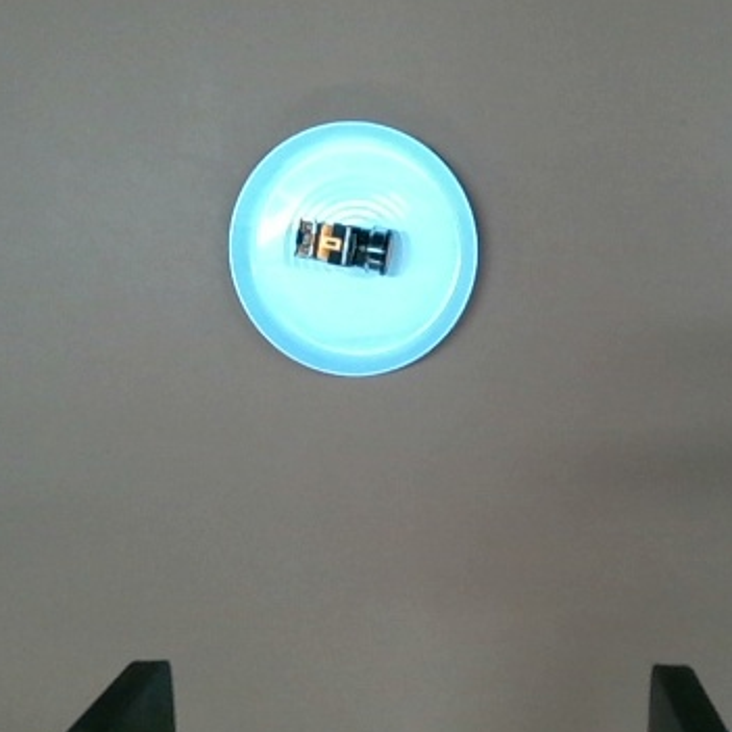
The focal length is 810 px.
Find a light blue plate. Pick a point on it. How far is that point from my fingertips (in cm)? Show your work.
Where the fingertips would meet: at (412, 708), depth: about 16.4 cm
Light blue plate: at (353, 322), depth: about 61.7 cm
Forward = object depth - fingertip depth = 61.7 - 16.4 = 45.3 cm
Right of the fingertips: about -7.3 cm
Down from the fingertips: about -12.4 cm
Straight-line distance = sqrt(forward^2 + right^2 + down^2) = sqrt(45.3^2 + (-7.3)^2 + (-12.4)^2) = 47.5 cm
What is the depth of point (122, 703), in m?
0.130
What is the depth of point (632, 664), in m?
0.660
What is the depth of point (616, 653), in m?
0.660
